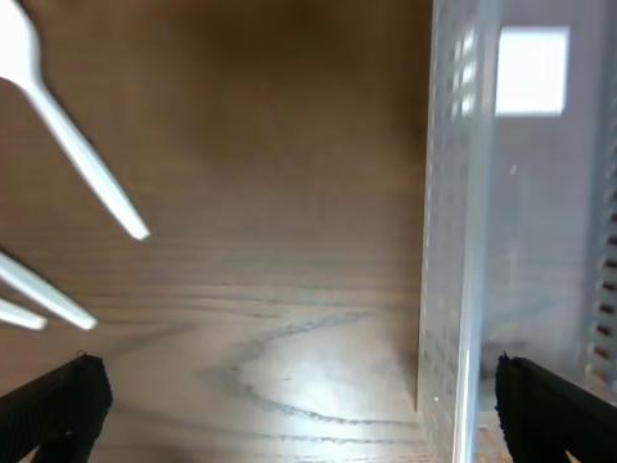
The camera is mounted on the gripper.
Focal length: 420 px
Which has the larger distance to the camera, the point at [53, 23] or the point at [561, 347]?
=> the point at [561, 347]
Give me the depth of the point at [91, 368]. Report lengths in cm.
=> around 9cm
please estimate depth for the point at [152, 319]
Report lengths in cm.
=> around 25cm
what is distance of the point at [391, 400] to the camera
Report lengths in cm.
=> around 27cm
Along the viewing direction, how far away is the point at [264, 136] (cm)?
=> around 24cm
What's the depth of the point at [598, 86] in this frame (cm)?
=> around 25cm
